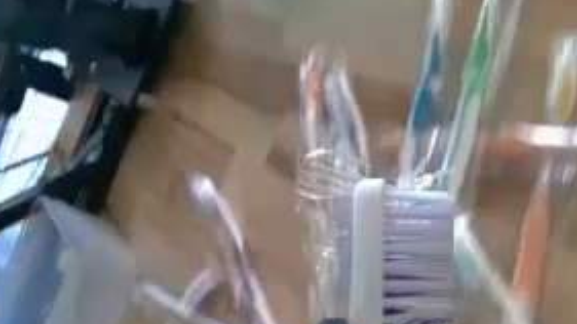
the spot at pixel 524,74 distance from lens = 0.338 metres
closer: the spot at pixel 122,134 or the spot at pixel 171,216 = the spot at pixel 171,216
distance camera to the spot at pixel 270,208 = 0.463 metres
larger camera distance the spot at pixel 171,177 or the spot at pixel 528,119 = the spot at pixel 171,177
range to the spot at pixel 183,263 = 0.528 metres
